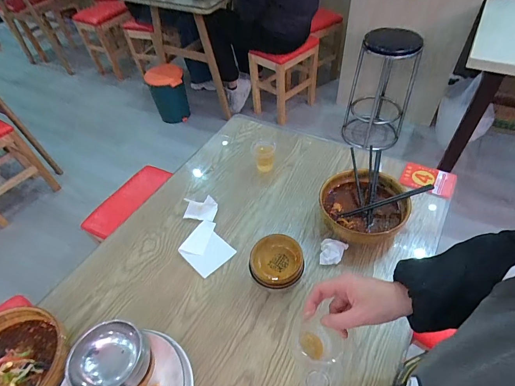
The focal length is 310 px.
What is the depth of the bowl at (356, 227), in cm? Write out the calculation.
Endpoints: (319, 205), (412, 205)
Real span ~ 21.9 cm
Span in the image = 412 - 319 = 93 px
Distance = focal length * real span / span in the image = 310 * 21.9 / 93 = 73.0 cm
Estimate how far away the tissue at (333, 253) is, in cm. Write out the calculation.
Endpoints: (320, 247), (348, 247)
Real span ~ 6.2 cm
Span in the image = 348 - 320 = 28 px
Distance = focal length * real span / span in the image = 310 * 6.2 / 28 = 68.6 cm
